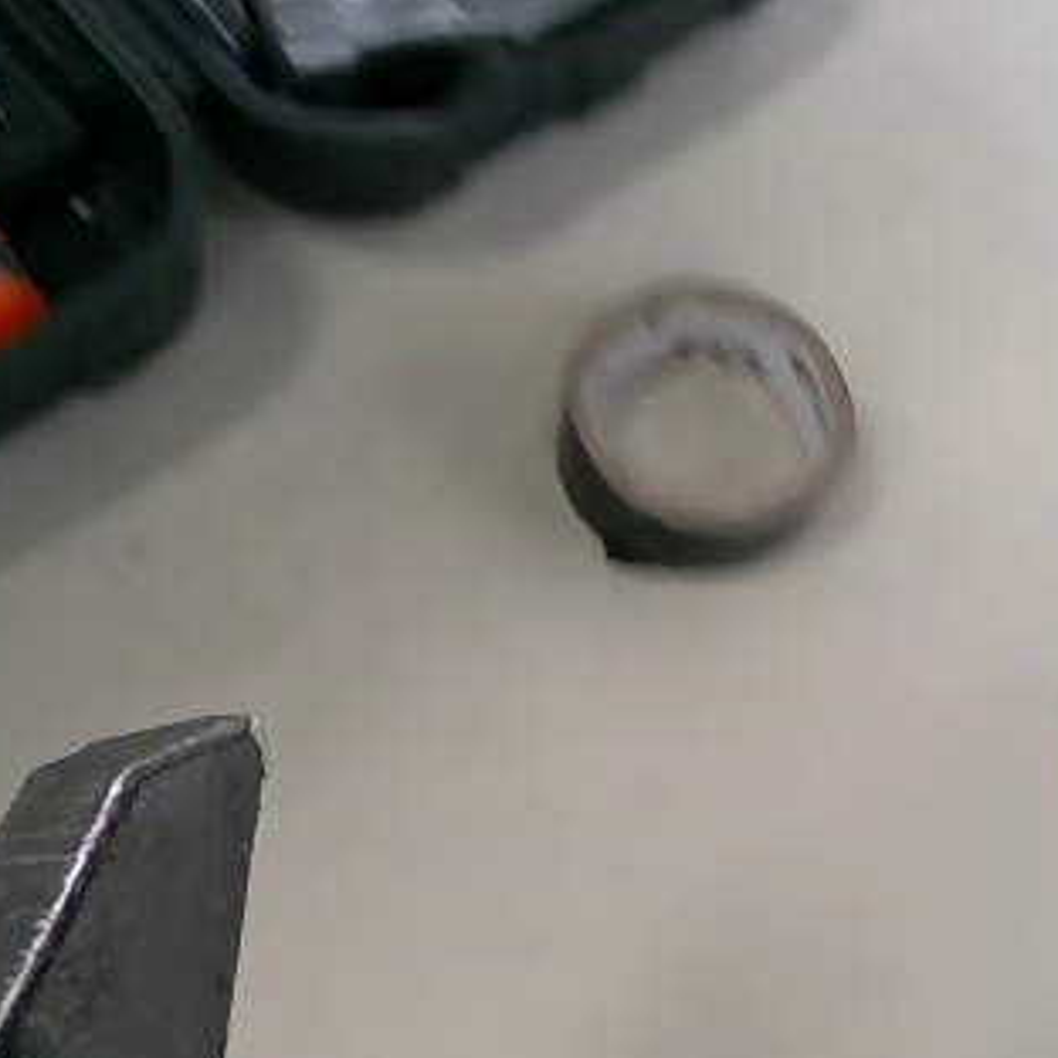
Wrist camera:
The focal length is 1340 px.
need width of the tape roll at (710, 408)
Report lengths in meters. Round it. 0.05 m
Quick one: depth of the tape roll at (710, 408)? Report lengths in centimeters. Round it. 21 cm
